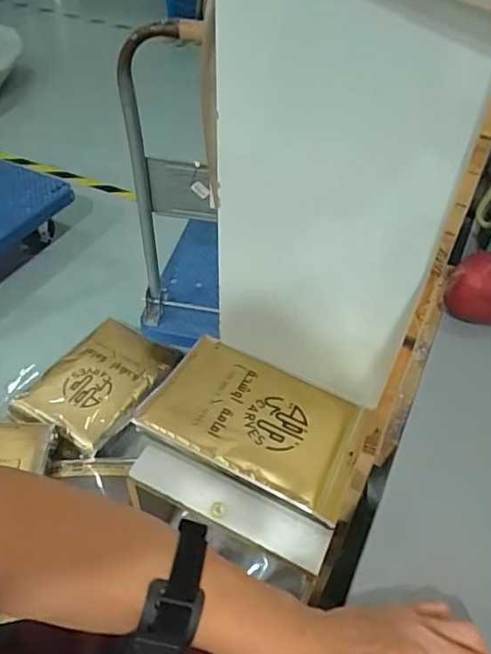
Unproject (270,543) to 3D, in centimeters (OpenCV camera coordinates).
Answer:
(3.9, 33.4, 81.4)

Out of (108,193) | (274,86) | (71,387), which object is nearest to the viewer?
(274,86)

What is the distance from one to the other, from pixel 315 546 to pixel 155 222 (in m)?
0.727

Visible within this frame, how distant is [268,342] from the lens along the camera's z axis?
3.392 ft

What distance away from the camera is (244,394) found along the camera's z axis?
949mm

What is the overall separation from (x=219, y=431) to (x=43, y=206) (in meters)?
1.069

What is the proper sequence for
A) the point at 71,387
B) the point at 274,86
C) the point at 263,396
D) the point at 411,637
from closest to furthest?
1. the point at 411,637
2. the point at 274,86
3. the point at 263,396
4. the point at 71,387

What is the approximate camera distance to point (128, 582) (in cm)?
32.4

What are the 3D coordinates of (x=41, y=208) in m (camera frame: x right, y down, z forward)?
(-0.614, -0.356, 1.604)

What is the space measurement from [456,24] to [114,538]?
0.729 m

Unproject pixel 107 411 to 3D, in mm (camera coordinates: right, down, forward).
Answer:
(-322, 198, 1247)

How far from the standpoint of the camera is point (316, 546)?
0.798 metres

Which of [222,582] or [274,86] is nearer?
[222,582]

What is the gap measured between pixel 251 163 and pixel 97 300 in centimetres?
89.3

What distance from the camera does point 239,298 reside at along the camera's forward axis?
104.8 cm

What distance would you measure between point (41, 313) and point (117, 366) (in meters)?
0.457

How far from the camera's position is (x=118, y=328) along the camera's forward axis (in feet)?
4.535

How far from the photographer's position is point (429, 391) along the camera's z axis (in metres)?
0.641

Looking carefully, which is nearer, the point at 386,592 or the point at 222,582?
the point at 222,582

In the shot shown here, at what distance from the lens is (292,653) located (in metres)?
0.331

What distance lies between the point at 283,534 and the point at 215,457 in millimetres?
159

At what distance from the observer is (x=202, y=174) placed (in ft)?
3.359

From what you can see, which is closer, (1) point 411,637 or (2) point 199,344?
(1) point 411,637
